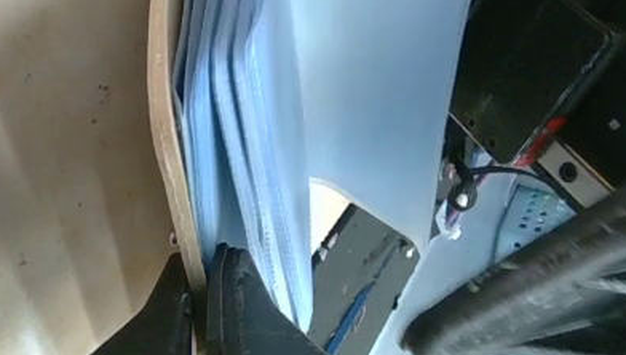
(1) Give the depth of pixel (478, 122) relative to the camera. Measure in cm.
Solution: 22.2 centimetres
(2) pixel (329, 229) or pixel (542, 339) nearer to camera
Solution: pixel (542, 339)
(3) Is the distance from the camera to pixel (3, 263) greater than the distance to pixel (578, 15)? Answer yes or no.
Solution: no
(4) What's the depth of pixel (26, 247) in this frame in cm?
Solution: 13.2 centimetres
